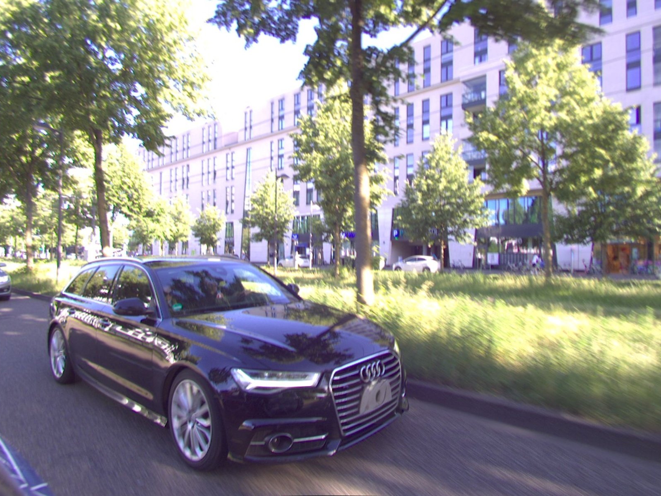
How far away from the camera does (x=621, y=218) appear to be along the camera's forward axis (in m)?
21.3

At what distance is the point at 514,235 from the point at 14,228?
72.7m

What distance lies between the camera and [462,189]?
27908mm

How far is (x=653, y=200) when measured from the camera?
2240 cm

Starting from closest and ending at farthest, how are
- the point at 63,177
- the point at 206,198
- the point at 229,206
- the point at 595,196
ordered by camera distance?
the point at 63,177 → the point at 595,196 → the point at 229,206 → the point at 206,198

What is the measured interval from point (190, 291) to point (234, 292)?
0.53 meters

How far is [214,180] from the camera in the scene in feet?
245

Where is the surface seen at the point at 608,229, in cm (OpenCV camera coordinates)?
(1499, -96, 2217)

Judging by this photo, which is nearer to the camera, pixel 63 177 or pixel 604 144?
pixel 604 144

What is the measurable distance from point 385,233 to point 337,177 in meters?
30.8

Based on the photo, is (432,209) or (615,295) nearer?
(615,295)

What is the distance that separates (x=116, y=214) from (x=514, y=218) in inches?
1569

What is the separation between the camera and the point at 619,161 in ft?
44.5

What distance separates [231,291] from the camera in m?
5.18

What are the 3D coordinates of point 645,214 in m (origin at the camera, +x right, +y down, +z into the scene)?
(17.44, -1.81, 22.77)

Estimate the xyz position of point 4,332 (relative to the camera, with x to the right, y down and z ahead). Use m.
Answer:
(-6.37, 1.61, 8.08)

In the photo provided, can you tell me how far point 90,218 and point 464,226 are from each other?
4189cm

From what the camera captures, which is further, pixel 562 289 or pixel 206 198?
pixel 206 198

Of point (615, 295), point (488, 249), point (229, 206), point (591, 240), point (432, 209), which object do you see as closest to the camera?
point (615, 295)

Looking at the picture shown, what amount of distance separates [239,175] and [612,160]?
61.5 meters

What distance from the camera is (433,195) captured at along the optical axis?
95.4 ft

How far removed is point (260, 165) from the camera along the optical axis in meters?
65.5

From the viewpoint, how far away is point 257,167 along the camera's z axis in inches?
2595
